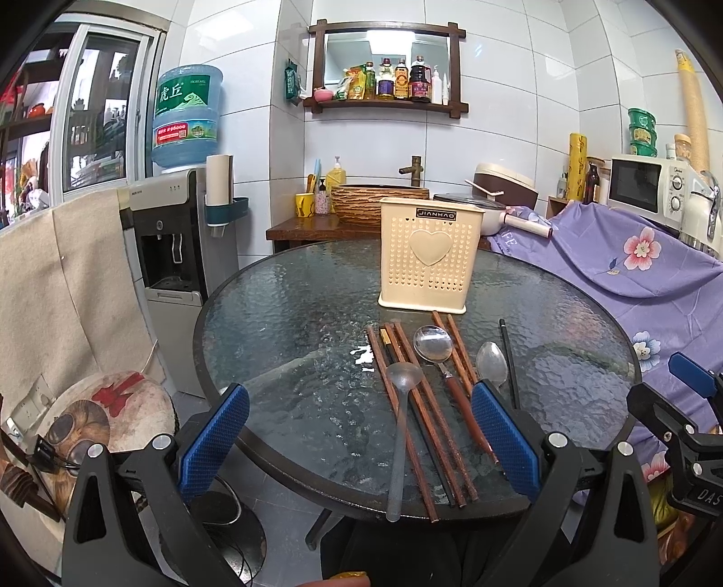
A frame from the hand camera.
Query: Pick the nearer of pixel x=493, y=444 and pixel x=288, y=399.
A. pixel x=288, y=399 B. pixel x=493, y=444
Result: B
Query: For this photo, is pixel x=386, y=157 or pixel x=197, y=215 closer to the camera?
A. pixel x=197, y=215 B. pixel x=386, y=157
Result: A
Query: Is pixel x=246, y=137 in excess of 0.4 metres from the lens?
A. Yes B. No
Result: A
